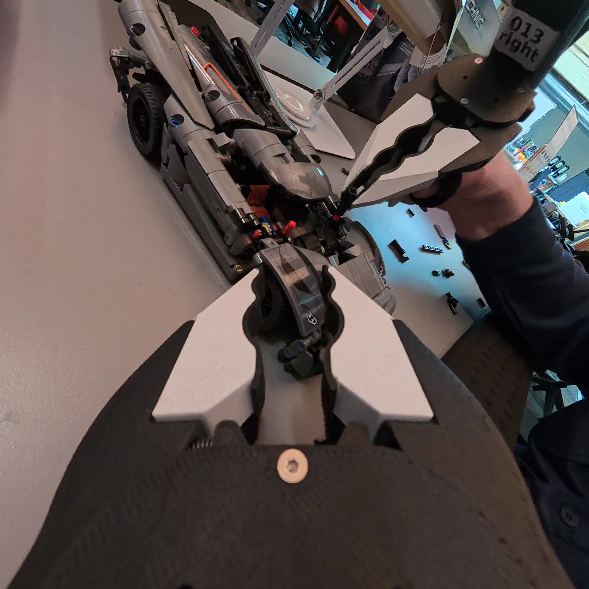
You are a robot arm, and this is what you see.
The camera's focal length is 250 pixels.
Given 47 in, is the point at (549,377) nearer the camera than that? no
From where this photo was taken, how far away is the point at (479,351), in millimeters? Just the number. 294
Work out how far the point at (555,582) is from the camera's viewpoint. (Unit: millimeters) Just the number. 39
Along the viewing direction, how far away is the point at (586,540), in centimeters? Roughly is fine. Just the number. 20
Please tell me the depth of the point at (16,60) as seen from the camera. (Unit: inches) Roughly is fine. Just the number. 7
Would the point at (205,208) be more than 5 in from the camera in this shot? yes
